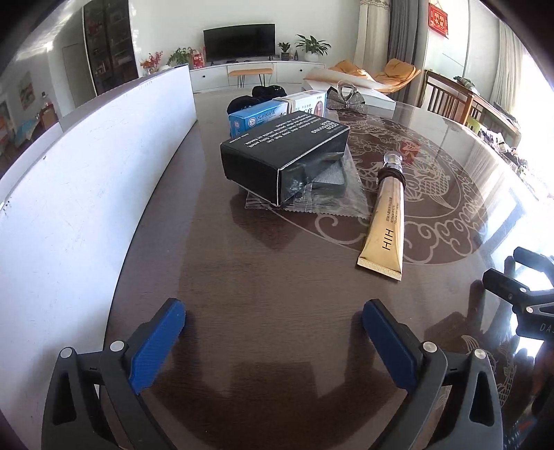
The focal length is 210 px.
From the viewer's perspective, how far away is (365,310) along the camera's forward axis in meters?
0.11

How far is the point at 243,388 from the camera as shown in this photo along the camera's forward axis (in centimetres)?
8.9

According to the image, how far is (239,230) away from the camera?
0.15 m

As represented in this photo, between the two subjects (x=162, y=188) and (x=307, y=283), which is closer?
(x=307, y=283)

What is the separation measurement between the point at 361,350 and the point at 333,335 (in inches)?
0.74

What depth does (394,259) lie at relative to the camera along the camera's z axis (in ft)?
0.42

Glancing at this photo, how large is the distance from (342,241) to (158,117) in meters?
0.21

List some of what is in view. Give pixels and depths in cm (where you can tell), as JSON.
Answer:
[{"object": "gold tube", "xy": [385, 225], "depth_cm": 13.9}, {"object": "round dark table", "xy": [242, 276], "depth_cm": 12.9}, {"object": "black box", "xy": [284, 156], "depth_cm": 12.9}, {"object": "white box", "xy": [304, 104], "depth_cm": 20.3}, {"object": "clear plastic sleeve", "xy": [350, 197]}, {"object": "blue box", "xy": [252, 119], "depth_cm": 16.6}]

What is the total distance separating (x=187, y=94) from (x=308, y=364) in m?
0.34

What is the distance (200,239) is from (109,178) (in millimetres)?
82

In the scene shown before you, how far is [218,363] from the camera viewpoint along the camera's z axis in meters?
0.10

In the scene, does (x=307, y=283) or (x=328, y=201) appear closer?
(x=307, y=283)

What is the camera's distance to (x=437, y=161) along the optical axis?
0.23 meters

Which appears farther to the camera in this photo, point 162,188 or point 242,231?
point 162,188

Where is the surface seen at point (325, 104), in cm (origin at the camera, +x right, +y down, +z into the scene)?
(7.0, -17.8, 23.1)

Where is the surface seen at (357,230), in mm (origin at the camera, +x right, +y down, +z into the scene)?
(64, -8, 151)

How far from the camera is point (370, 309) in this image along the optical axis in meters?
0.10

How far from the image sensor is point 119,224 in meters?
0.13
